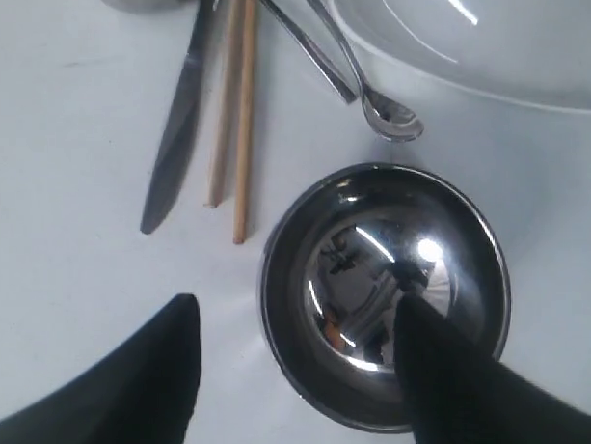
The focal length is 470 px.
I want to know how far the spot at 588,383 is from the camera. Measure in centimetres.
~28.9 centimetres
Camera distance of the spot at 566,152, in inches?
~12.6 inches
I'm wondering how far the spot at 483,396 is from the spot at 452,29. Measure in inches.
~11.3 inches
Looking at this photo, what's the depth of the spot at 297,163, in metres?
~0.280 metres
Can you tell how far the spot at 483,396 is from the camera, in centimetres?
~8.1 centimetres
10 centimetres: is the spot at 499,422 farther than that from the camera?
nope
